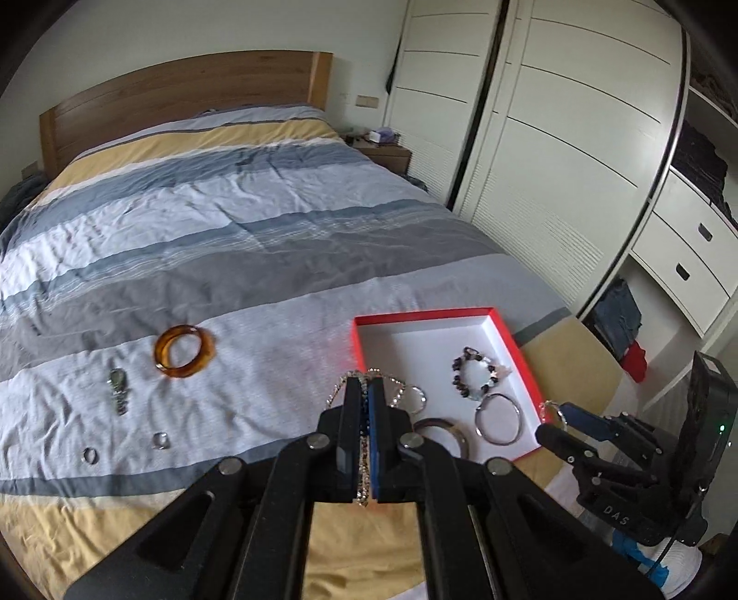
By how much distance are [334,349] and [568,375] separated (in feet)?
1.195

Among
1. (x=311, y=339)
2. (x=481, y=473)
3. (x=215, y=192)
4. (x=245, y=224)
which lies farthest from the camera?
(x=215, y=192)

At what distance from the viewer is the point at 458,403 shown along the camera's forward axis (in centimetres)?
31.1

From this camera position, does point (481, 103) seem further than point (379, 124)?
No

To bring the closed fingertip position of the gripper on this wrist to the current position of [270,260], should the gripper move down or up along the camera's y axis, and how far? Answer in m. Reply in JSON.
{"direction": "up", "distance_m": 0.115}

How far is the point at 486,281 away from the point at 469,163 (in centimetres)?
112.7

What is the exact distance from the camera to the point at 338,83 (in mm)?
1383

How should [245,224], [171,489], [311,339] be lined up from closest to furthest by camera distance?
[171,489] → [311,339] → [245,224]

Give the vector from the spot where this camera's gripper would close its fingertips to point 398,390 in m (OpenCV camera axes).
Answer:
(0.036, 0.053, 0.172)

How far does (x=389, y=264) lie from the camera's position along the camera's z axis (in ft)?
1.534

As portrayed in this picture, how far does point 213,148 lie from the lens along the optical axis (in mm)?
902

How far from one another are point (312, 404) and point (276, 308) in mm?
142

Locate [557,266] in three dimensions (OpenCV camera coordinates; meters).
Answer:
(0.825, -0.192, 1.007)

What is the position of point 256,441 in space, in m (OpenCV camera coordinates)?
(-0.107, 0.128, 0.242)

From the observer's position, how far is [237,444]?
235 millimetres

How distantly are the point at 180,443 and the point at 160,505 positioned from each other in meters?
0.073

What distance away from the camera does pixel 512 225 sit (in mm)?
1167

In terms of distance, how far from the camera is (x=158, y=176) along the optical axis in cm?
67.0

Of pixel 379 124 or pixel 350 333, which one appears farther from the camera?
pixel 379 124

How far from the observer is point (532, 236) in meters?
1.084

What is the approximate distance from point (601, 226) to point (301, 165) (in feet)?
3.709

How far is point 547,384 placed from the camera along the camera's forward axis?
33.8cm

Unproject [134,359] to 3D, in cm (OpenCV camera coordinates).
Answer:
(-29.0, 6.1, 26.5)

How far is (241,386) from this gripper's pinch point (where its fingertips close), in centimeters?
20.5

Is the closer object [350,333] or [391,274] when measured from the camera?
[350,333]

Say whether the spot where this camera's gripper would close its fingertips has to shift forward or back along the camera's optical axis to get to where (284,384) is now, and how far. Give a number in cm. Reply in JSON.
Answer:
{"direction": "forward", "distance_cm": 15.9}

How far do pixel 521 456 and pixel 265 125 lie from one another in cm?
145.7
